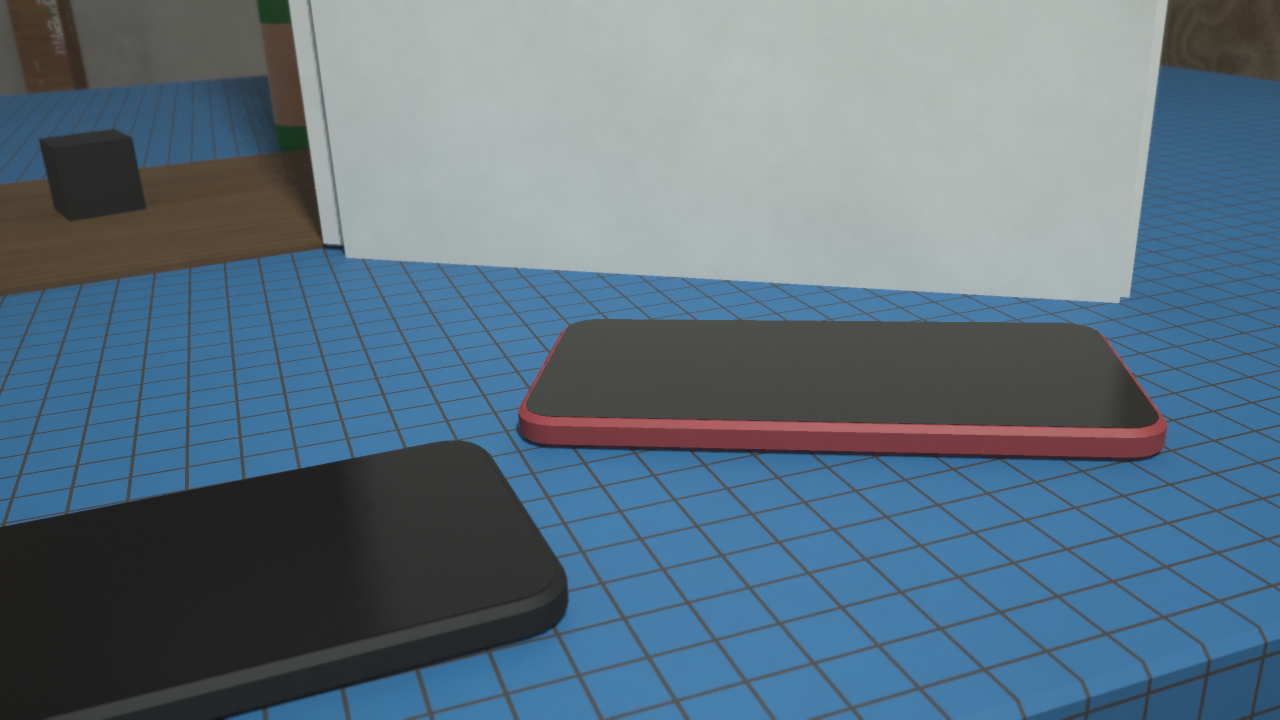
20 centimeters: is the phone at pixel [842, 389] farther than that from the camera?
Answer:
Yes
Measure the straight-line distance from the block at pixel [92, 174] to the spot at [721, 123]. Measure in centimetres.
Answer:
30.4 centimeters
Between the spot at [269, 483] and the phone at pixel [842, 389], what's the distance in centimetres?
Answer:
They're about 13.9 centimeters apart.
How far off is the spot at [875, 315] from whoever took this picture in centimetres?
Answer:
That's 36.0 centimeters.
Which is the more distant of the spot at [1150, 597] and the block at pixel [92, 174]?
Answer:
The more distant is the block at pixel [92, 174].
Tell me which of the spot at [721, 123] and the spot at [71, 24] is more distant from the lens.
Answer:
The spot at [71, 24] is further.
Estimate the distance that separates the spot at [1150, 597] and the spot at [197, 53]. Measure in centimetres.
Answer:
Around 464.2 centimeters.
